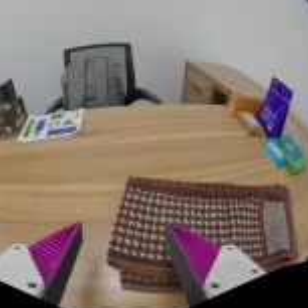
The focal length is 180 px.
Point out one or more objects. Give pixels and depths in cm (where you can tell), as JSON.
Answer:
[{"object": "round wooden tabletop", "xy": [41, 186], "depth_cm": 29.0}, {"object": "purple box", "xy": [276, 105]}, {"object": "brown patterned woven towel", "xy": [196, 222], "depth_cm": 25.5}]

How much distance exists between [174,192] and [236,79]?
102.2cm

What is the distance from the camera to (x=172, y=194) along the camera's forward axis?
28.9cm

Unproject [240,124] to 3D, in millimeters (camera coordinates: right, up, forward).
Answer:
(298, 102, 541)

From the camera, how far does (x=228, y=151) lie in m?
0.422

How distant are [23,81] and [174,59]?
1.429 metres

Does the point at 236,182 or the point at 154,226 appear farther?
the point at 236,182

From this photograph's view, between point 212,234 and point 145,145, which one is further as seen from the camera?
point 145,145

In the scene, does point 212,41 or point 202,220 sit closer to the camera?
point 202,220

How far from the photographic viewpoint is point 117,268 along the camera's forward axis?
0.651ft

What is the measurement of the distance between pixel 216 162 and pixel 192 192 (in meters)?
0.132

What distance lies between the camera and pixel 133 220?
245mm

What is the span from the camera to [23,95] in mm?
1252

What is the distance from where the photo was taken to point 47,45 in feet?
3.473

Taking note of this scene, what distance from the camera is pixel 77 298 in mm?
158

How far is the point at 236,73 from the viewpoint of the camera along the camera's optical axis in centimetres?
113.3

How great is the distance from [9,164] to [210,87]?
40.48 inches

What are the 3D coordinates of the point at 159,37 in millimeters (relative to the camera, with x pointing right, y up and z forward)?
(98, 1039, 1325)
